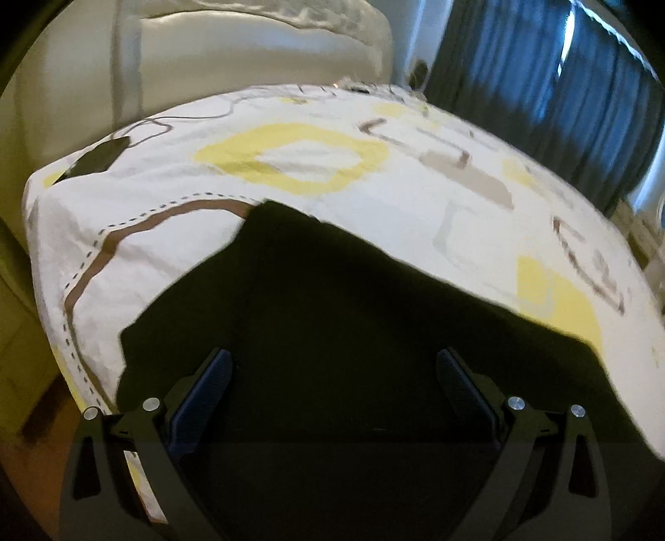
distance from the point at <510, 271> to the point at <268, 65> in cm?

79.3 centimetres

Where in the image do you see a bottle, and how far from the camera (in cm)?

There isn't a bottle in this view.

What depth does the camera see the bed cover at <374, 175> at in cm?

30.8 centimetres

